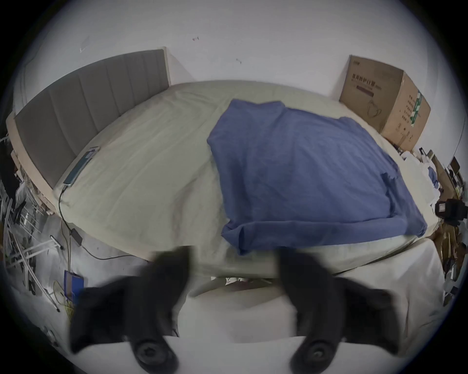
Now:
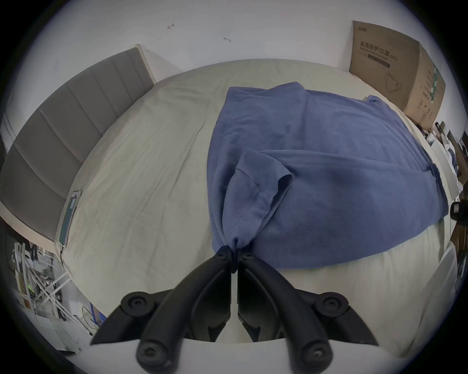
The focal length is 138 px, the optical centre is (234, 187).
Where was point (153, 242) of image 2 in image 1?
[170, 165]
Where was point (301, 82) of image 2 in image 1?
[284, 101]
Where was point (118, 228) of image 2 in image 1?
[141, 161]
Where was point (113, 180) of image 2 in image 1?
[139, 139]
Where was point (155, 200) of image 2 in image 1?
[175, 147]
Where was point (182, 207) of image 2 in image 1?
[194, 150]
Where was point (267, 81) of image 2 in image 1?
[261, 99]
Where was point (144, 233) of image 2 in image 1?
[164, 161]
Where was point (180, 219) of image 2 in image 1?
[191, 155]
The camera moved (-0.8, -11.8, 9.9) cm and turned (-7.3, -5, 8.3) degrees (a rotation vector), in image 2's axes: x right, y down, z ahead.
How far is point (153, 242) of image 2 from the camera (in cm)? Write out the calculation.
In image 1: (170, 165)
Lens distortion: too large to triangulate
Depth by eye ≈ 13.5 cm
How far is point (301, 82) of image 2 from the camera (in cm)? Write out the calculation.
In image 1: (284, 101)
Lens distortion: too large to triangulate
Depth by eye ≈ 32.1 cm
